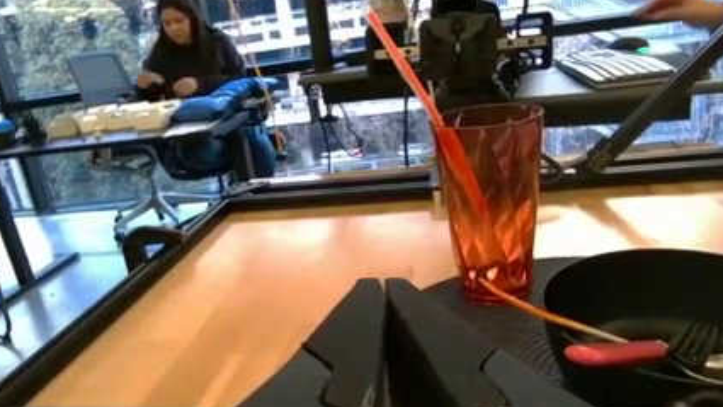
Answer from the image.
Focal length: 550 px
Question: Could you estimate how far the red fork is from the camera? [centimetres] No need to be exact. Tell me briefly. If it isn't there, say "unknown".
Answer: The range from the camera to the red fork is 34 cm.

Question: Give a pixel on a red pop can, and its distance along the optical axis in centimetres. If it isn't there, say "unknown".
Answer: unknown

